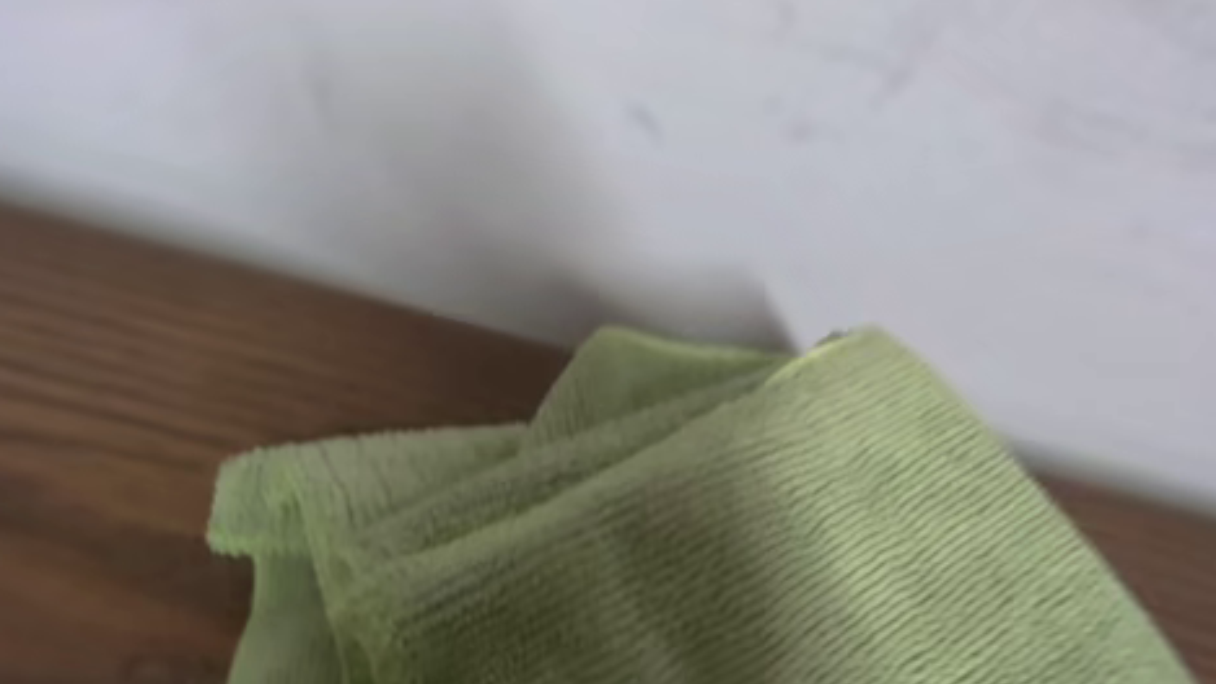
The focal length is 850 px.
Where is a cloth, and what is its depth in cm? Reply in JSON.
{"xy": [750, 550], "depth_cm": 14.4}
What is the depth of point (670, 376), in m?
0.180
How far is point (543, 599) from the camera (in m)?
0.128
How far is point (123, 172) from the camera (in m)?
0.250
